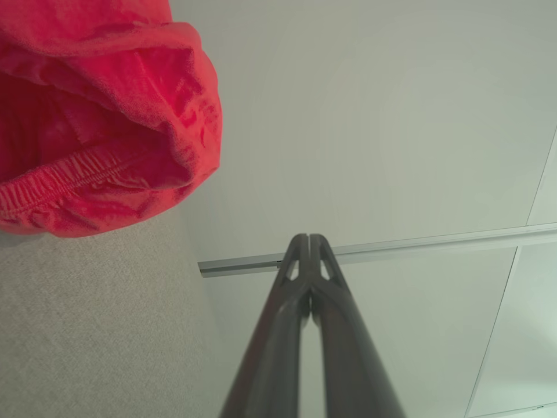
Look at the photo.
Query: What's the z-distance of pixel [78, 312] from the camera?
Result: Around 21.7 centimeters.
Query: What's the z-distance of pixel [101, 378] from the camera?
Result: Around 23.3 centimeters.
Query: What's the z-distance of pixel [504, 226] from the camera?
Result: Around 59.6 centimeters.
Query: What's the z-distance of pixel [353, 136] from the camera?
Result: Around 51.3 centimeters.
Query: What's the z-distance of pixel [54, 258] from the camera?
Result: Around 20.2 centimeters.
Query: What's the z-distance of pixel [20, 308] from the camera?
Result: Around 17.6 centimeters.
